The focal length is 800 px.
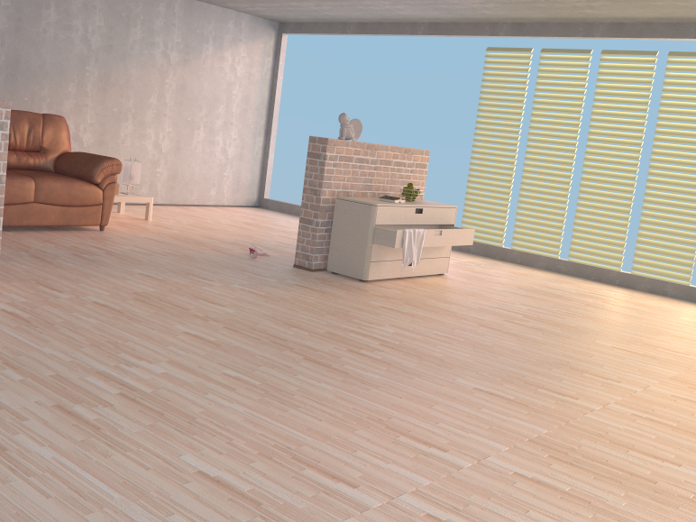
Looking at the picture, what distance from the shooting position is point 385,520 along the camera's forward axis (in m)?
2.34

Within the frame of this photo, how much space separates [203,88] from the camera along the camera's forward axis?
9.70 m

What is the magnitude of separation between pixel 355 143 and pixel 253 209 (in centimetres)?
424

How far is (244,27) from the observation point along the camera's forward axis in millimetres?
10013

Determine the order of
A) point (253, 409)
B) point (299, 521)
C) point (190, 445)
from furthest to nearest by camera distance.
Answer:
point (253, 409)
point (190, 445)
point (299, 521)

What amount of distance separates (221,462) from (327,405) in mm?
755

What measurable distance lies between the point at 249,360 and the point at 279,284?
6.32ft

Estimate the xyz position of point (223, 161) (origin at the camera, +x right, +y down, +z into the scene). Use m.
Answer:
(-1.60, -1.27, 10.18)

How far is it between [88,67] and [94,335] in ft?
18.1

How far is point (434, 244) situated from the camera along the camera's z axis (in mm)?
6368

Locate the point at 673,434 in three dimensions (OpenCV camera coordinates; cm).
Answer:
(139, 74, 348)

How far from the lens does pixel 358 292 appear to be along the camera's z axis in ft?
18.7

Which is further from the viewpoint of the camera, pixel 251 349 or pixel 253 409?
pixel 251 349

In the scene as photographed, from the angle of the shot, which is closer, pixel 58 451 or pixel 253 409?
pixel 58 451

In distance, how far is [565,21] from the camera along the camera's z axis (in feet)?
25.7

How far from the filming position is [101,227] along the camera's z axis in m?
7.01

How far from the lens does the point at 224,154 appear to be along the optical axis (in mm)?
10162

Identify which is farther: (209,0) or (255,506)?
(209,0)

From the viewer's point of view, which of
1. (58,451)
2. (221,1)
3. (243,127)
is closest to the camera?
(58,451)

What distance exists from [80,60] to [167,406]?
251 inches

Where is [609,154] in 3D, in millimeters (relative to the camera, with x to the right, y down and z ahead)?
(2515, -1027, 7732)

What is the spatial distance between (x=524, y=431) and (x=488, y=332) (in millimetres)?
1742

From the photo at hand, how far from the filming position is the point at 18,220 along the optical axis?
6.38m
